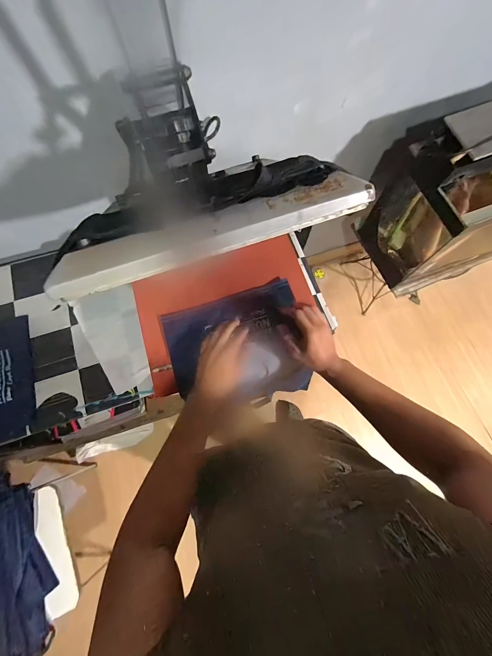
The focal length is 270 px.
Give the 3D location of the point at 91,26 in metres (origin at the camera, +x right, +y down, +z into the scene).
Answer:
(-0.299, -0.583, 0.516)

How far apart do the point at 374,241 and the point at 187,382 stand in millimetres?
1016

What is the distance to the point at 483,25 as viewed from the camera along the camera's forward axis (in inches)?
31.71

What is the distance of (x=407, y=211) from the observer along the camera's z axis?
3.139ft

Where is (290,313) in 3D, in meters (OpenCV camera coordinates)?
(0.085, -0.027, 0.510)

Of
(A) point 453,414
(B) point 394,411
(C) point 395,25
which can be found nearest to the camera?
(B) point 394,411

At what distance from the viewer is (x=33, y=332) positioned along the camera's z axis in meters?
0.752

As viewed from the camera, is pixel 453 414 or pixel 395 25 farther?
pixel 453 414

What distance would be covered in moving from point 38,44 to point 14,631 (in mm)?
1474

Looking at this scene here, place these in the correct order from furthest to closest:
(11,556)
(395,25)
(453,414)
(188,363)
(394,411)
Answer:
(453,414)
(11,556)
(395,25)
(188,363)
(394,411)

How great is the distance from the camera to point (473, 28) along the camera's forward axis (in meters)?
0.808

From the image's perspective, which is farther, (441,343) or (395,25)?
(441,343)

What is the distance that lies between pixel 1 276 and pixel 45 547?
2.979 ft

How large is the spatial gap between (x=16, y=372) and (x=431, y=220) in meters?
1.347

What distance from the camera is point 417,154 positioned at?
83.7 centimetres

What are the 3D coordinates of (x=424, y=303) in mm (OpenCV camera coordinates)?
(1123, -154, 1674)

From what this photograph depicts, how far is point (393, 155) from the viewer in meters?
0.929

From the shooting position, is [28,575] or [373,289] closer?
[28,575]

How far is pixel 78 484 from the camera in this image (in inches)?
52.61

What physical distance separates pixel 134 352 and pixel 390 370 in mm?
1450

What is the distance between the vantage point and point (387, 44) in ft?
2.220

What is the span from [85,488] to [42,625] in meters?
0.572

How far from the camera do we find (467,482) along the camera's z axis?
36.8 centimetres
